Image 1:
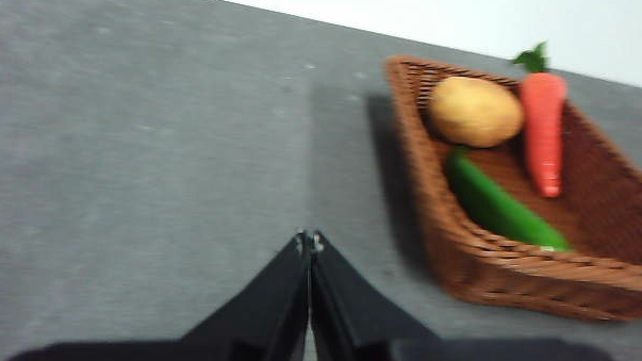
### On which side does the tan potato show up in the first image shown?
right

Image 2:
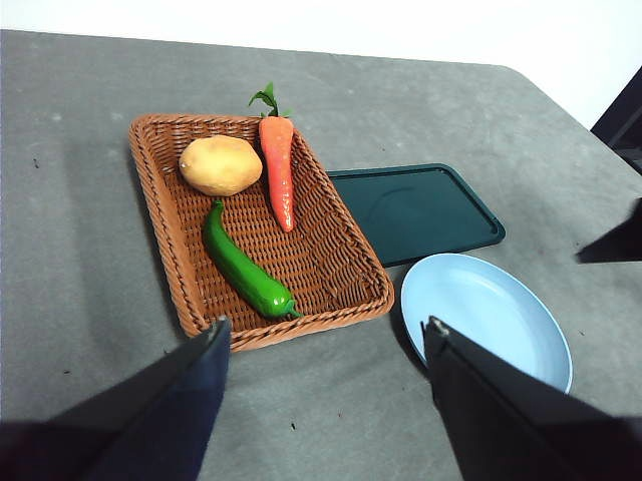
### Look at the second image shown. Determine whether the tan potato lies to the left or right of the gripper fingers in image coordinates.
left

